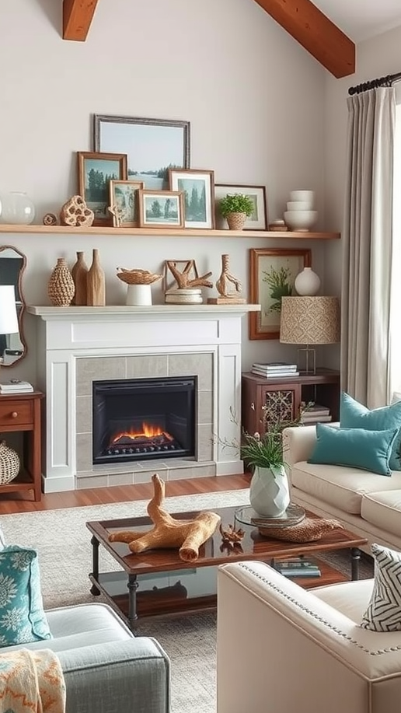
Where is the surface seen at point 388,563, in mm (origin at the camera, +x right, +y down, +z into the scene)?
(468, 513, 2250)

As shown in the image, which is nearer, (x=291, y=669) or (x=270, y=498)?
(x=291, y=669)

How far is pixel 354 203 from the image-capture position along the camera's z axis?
6165mm

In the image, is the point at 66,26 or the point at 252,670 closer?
the point at 252,670

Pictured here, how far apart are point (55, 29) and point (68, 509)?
3125mm

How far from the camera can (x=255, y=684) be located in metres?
2.52

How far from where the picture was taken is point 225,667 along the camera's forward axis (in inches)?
107

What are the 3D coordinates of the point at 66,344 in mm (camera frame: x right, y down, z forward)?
(-872, -81, 5860)

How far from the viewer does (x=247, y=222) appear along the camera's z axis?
6.60 m

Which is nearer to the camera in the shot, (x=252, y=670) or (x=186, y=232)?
(x=252, y=670)

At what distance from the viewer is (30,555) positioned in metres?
2.24

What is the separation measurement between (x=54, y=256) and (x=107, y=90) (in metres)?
1.19

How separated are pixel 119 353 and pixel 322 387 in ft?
5.53

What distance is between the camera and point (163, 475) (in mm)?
6215

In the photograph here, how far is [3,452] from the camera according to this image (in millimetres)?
5607

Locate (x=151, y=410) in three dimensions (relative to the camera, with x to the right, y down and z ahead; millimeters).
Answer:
(-346, 376, 6327)

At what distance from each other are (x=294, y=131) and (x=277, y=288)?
46.4 inches

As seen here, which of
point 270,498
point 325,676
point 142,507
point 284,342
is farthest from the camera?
point 284,342

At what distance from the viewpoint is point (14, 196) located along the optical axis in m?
5.80

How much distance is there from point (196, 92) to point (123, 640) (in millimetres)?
4911

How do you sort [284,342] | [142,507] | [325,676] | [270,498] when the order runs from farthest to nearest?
1. [284,342]
2. [142,507]
3. [270,498]
4. [325,676]

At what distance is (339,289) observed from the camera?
6.80m

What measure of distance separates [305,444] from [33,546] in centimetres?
155
